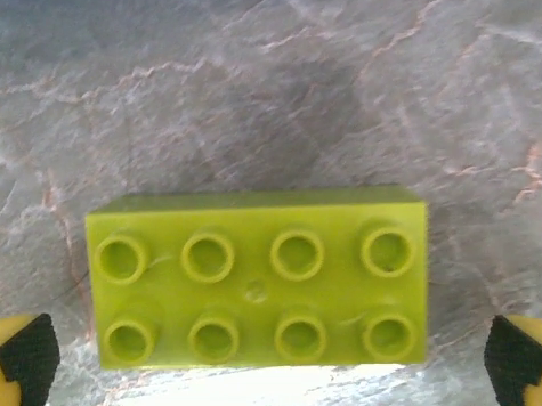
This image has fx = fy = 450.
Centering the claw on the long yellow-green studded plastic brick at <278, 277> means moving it 0.1 centimeters to the right and 1.8 centimeters up.
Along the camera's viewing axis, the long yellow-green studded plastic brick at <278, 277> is 8.3 centimeters out.
